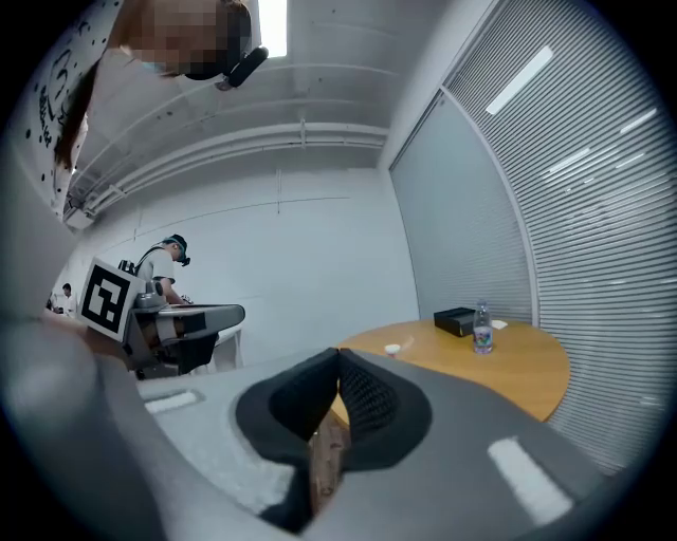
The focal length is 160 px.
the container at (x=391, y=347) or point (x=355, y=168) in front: The container at (x=391, y=347).
